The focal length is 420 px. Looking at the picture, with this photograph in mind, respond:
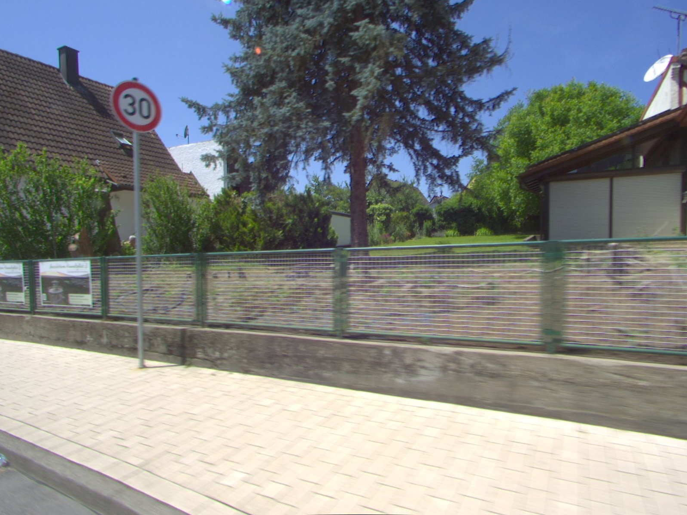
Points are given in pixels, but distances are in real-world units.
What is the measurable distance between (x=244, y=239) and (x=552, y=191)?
10766 millimetres

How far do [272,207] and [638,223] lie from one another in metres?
12.2

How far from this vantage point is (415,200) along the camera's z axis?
128 ft

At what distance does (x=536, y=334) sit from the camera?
3.79m

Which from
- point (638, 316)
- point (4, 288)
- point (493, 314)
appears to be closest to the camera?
point (638, 316)

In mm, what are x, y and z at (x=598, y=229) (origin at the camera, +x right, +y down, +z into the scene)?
(8542, -886, 13831)

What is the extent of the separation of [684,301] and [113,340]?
6857mm

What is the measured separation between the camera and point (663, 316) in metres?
3.70

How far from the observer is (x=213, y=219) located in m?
14.2

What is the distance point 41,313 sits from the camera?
292 inches

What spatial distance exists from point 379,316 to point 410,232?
31762 millimetres

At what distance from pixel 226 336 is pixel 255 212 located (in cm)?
1028

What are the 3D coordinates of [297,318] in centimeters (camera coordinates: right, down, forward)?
(-58, 73, 528)

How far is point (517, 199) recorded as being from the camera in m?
25.1

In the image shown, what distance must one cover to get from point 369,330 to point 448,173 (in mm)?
10457

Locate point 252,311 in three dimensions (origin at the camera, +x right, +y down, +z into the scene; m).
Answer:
(-1.25, 0.71, 5.81)

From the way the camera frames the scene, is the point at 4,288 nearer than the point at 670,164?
Yes

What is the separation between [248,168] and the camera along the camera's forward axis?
34.4 feet

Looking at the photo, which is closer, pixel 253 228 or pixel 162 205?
pixel 162 205

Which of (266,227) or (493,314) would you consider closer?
(493,314)

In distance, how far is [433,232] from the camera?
36.1 m

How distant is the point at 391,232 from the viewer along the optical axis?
3107 cm

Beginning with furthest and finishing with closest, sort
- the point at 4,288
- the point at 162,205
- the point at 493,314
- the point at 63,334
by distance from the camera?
1. the point at 162,205
2. the point at 4,288
3. the point at 63,334
4. the point at 493,314
